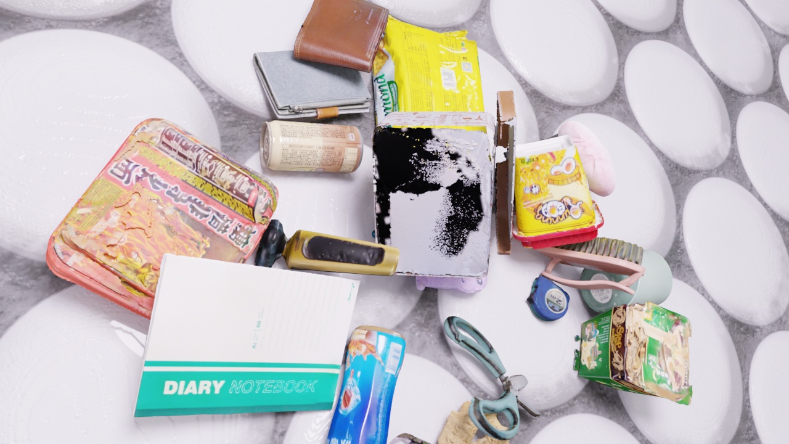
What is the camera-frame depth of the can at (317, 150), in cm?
68.5
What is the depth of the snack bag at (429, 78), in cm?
78.2
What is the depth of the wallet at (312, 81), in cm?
72.7
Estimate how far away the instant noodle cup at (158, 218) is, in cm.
57.9
